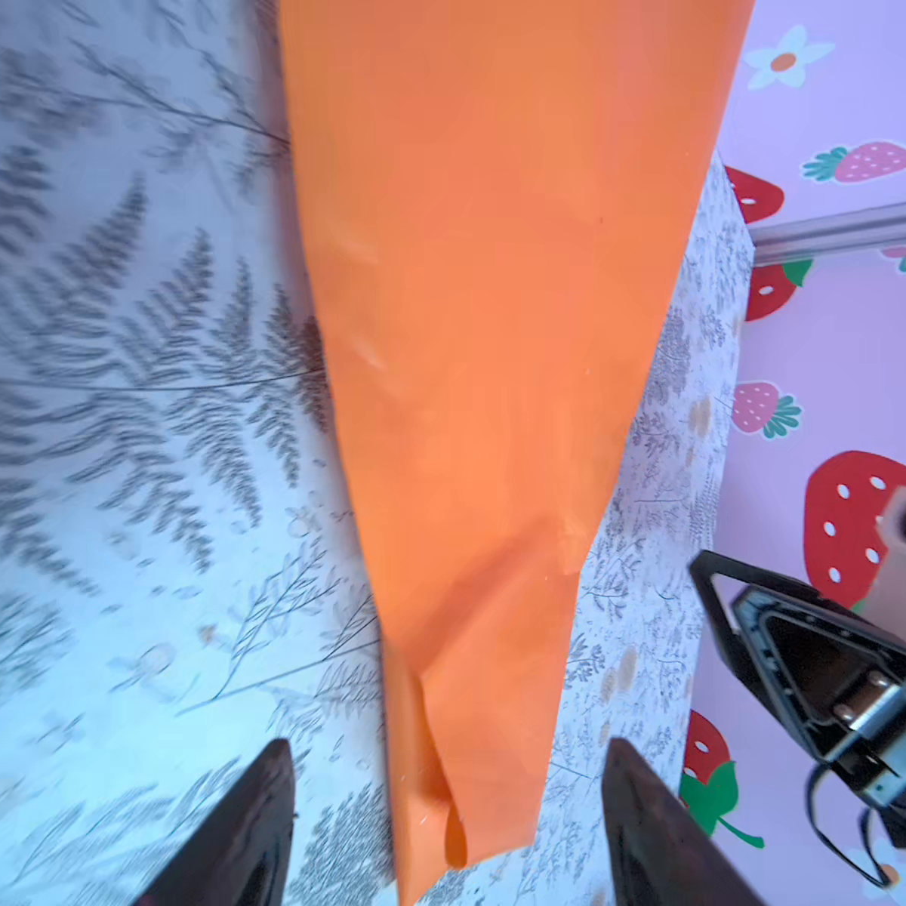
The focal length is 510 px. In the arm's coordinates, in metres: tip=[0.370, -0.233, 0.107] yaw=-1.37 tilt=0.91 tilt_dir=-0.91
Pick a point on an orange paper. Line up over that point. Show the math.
Orange paper: pixel (505, 130)
Spot straight below the gripper: (208, 628)
Offset right in the picture ≈ 0.108 m
Offset up in the picture ≈ 0.164 m
Picture right, in the arm's axes = (cos(yaw), sin(yaw)) = (cos(-1.37), sin(-1.37)) = (0.199, -0.980)
Picture up, in the arm's axes = (-sin(yaw), cos(yaw)) = (0.980, 0.199)
Move = offset right × picture right + offset up × picture up = 0.108 × (0.199, -0.980) + 0.164 × (0.980, 0.199) = (0.182, -0.073) m
Target = tip + move = (0.370, -0.233) + (0.182, -0.073) = (0.552, -0.306) m
Length of the move = √(0.182² + (-0.073)²) = 0.196 m
Lined up already (within 0.02 m)? 0.196 ≥ 0.02, so no
